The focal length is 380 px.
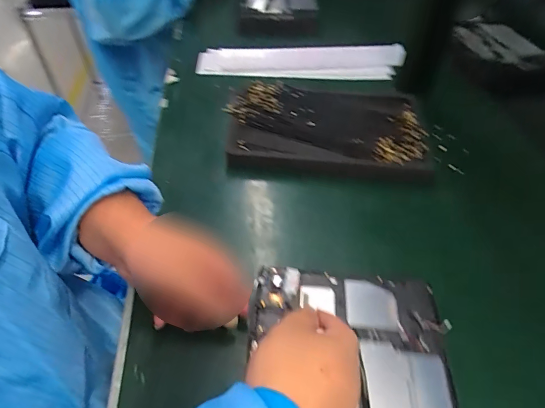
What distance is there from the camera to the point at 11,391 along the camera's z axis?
0.750 ft

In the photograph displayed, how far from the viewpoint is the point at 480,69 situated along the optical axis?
0.585 m

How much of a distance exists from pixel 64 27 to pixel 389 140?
58.50 inches

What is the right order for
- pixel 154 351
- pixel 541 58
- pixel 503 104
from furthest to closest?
pixel 503 104
pixel 541 58
pixel 154 351

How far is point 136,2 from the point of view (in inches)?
27.10

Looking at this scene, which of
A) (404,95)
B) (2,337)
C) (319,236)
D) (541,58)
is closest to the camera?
(2,337)

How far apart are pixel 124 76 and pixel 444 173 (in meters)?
0.718

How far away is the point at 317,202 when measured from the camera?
16.36 inches

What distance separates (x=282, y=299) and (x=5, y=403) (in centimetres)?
19.3

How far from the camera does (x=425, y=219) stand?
0.424 m

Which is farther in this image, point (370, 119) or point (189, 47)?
point (189, 47)

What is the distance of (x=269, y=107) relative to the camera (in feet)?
1.700

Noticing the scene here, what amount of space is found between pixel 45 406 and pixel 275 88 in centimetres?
44.5

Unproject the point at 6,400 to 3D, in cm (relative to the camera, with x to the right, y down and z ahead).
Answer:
(-15.5, 11.5, 22.5)

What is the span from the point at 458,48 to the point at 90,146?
1.768 ft

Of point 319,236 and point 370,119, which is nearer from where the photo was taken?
point 319,236

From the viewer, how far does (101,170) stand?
31.1 centimetres

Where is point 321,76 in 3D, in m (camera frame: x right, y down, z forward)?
(0.076, -0.197, 0.595)

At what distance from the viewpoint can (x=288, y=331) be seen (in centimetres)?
23.9

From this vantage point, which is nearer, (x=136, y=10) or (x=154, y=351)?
(x=154, y=351)

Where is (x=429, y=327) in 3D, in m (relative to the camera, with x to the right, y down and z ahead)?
(0.125, 0.098, 0.306)

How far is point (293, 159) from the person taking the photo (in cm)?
45.4

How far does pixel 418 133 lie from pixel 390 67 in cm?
18.0
